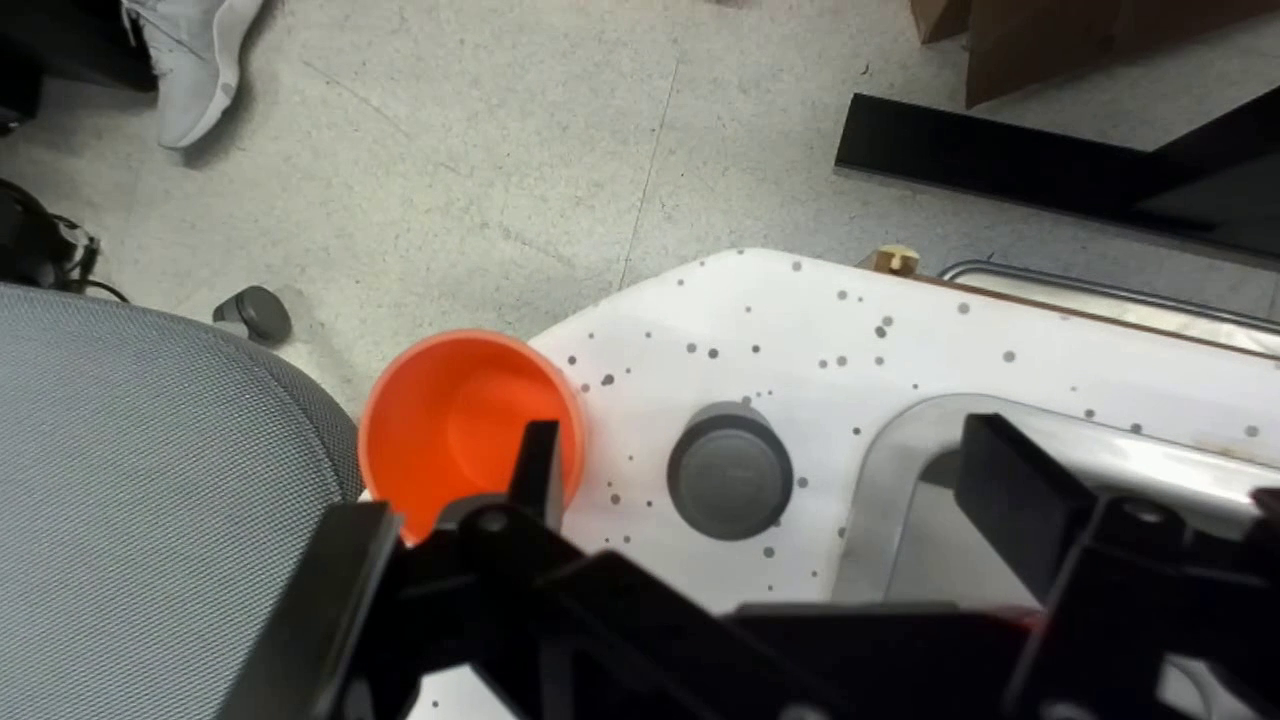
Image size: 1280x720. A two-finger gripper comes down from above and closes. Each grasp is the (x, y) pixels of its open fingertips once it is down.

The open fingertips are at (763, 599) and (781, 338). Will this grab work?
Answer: Yes

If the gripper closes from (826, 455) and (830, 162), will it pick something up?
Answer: No

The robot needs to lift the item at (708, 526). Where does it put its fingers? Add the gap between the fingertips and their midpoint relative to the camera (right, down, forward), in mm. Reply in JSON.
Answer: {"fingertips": [[636, 459], [830, 471]], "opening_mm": 48, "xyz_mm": [23, 26, 182]}

